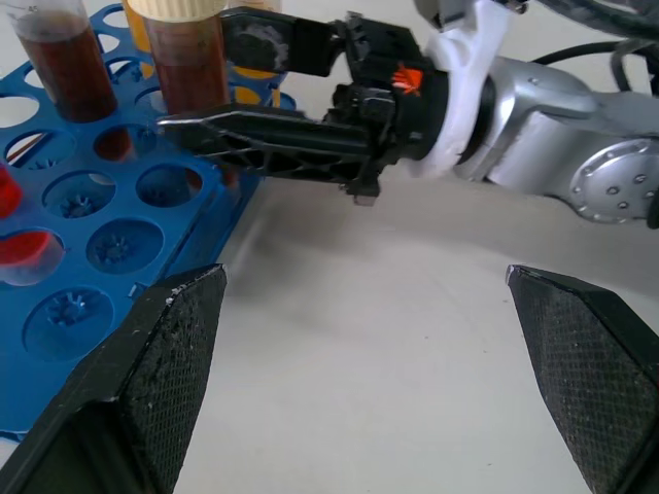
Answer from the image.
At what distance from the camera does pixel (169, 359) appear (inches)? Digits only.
2.7
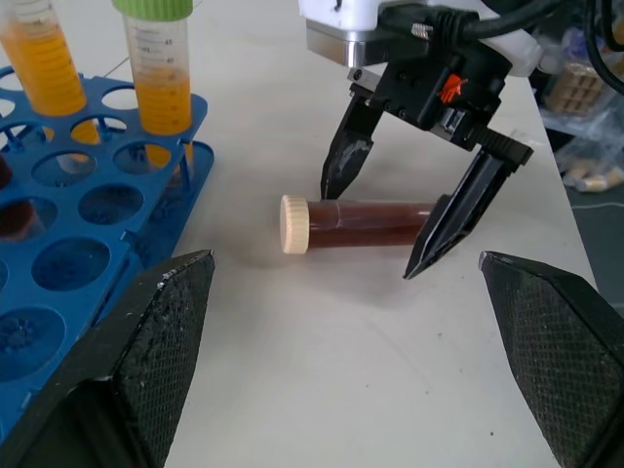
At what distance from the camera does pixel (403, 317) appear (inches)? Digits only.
8.3
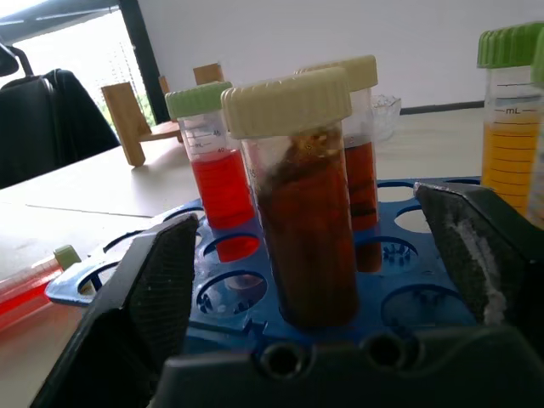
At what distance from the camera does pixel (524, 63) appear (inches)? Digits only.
4.7
